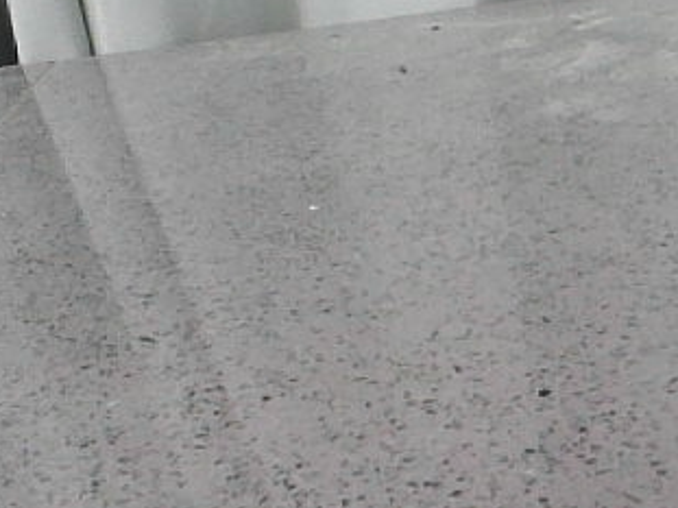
### Tell me if pixel column 203, row 286 is beyond 10 inches from the camera. Return a boolean.
true

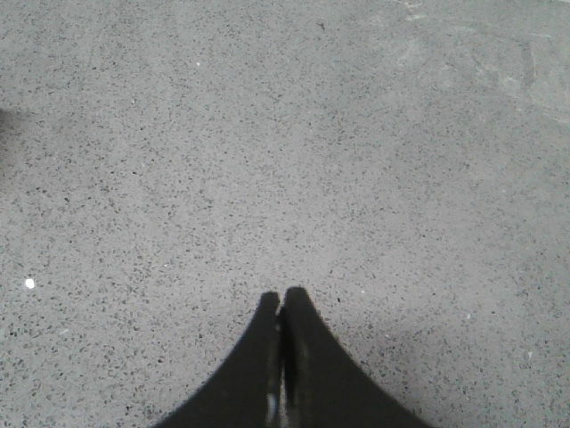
### Tell me if pixel column 481, row 174 is beyond 20 inches from the camera. Return a boolean.
false

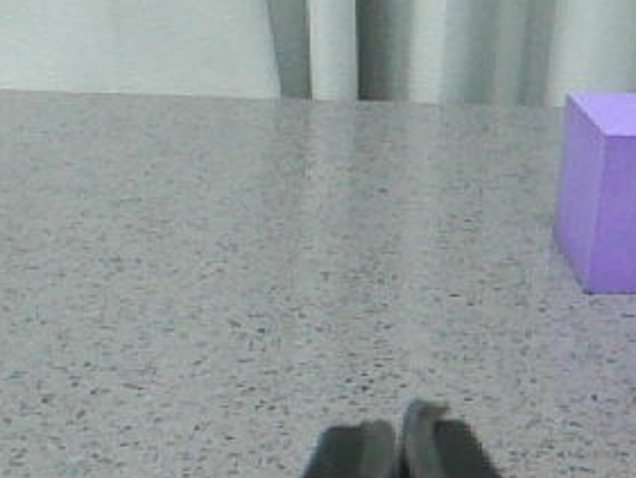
### Tell me if pixel column 569, row 390 is beyond 5 inches from the camera. Return a boolean.
true

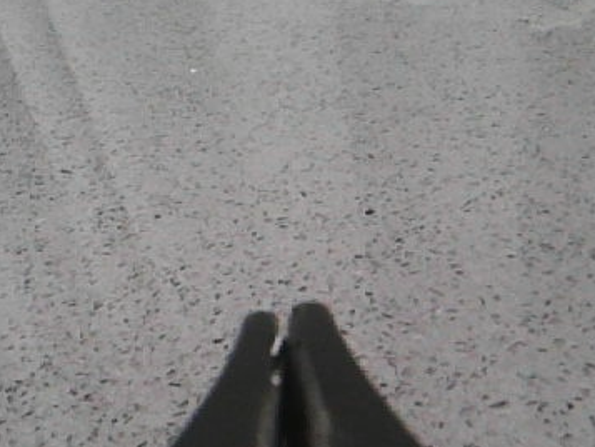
### Tell me if pixel column 435, row 130 is beyond 30 inches from the camera. Return a boolean.
false

